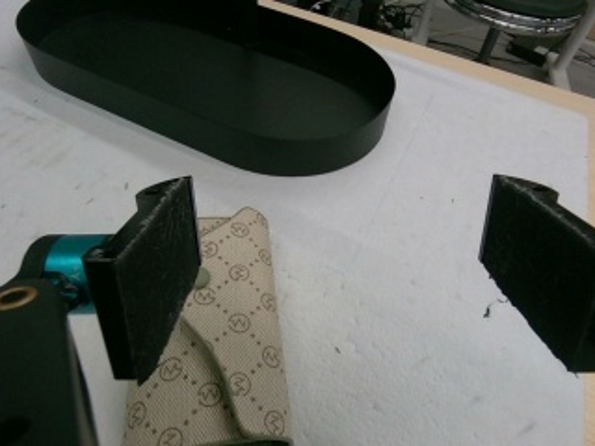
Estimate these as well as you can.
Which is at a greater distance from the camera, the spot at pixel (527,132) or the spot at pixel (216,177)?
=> The spot at pixel (527,132)
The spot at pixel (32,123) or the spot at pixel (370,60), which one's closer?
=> The spot at pixel (32,123)
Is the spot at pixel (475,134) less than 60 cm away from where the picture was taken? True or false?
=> True
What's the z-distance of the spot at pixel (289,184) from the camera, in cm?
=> 25.2 cm
